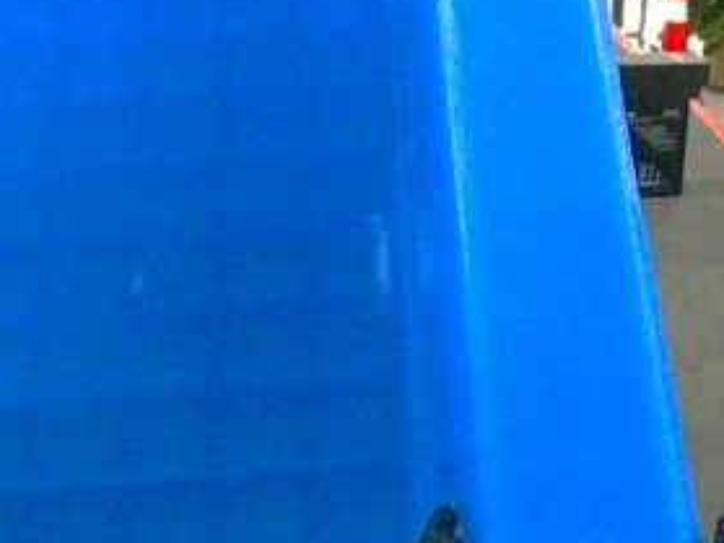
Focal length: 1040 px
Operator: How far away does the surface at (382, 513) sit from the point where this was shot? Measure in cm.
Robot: about 22.8 centimetres
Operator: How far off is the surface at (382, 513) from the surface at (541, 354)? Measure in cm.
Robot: about 15.6 centimetres
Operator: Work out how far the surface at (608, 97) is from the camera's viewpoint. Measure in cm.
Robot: about 9.1 centimetres
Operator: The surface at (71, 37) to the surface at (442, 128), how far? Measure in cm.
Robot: about 22.2 centimetres
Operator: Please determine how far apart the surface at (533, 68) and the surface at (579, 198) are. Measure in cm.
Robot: about 1.3 centimetres
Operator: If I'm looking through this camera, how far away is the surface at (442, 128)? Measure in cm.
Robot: about 8.8 centimetres
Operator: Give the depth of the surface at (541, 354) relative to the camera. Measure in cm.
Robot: about 8.0 centimetres
